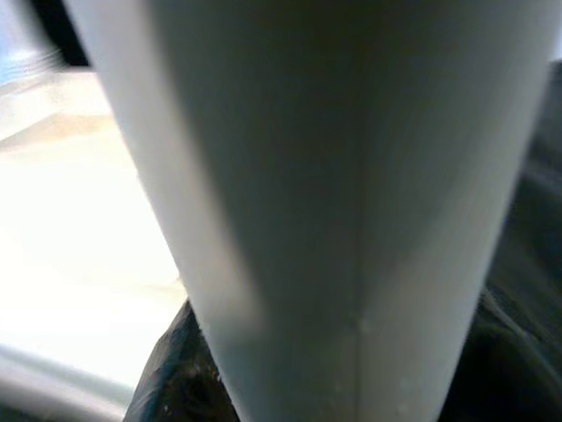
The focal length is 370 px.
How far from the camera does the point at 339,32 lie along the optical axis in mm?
44

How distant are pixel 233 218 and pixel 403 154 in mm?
26

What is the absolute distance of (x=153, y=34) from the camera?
2.27 inches

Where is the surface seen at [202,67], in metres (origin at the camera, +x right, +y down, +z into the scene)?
(-0.010, -0.019, 0.049)

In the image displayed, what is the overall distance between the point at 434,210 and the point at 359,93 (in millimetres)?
28

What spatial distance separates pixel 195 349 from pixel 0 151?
23.6 centimetres

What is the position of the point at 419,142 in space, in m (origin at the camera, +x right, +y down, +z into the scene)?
(0.020, -0.010, 0.053)

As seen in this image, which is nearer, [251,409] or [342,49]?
[342,49]

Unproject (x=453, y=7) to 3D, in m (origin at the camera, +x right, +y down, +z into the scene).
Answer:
(0.024, -0.028, 0.049)

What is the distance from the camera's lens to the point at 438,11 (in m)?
0.047

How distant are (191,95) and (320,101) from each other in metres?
0.019

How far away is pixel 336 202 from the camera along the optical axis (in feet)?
0.168

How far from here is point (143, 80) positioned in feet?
0.213

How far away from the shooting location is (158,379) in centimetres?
5.9

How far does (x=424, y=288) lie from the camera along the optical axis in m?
0.063

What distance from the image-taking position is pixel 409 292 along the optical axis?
6.1 centimetres

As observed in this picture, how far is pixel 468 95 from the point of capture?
69 mm

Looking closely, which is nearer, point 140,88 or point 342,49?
point 342,49

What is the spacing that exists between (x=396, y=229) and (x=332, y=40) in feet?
0.093

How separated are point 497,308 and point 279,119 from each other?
54 millimetres
